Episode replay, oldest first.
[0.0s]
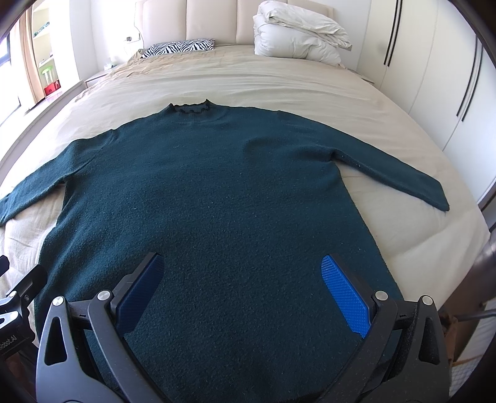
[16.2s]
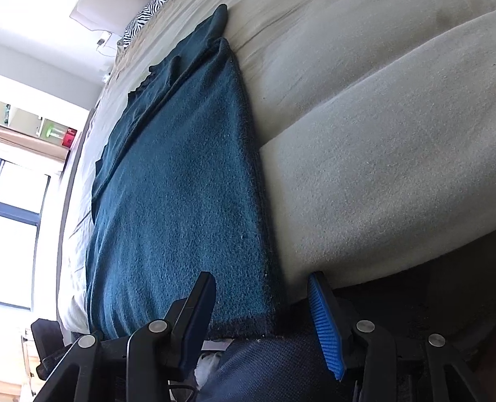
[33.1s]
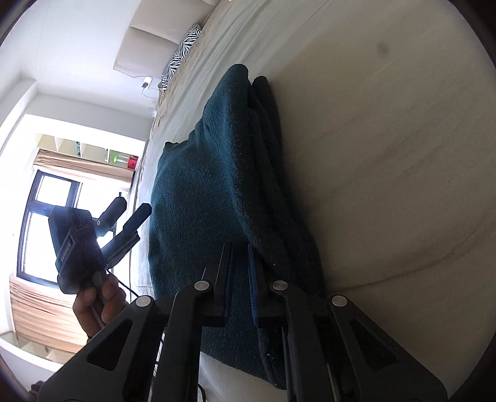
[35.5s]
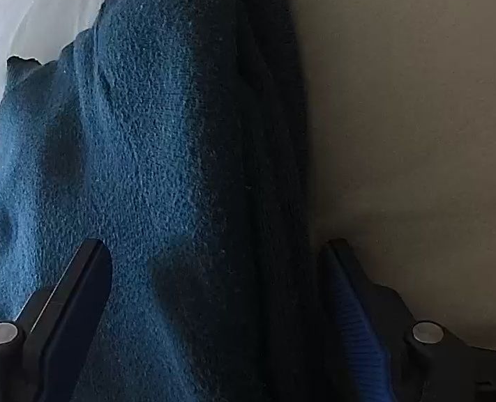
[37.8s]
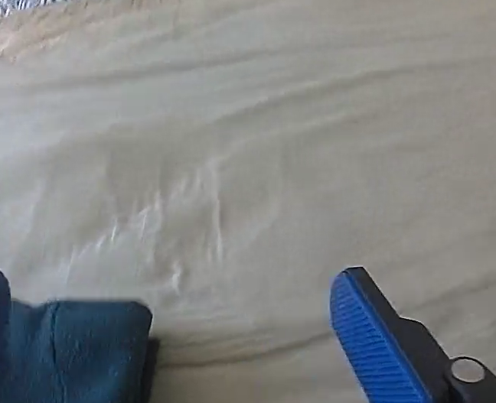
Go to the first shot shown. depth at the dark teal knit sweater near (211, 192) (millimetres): 283
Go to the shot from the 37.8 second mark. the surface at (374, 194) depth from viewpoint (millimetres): 456
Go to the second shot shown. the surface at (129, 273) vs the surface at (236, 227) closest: surface at (236, 227)
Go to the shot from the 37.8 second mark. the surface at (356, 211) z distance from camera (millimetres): 437
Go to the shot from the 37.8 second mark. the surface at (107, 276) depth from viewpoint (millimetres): 386
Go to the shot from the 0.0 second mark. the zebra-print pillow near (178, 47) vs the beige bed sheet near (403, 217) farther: zebra-print pillow
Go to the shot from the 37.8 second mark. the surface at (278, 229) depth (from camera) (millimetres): 424
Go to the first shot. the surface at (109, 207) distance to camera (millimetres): 252
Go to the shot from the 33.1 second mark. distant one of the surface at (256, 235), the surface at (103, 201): surface at (103, 201)
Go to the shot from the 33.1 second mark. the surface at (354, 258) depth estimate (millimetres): 91
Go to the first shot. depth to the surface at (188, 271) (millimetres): 210
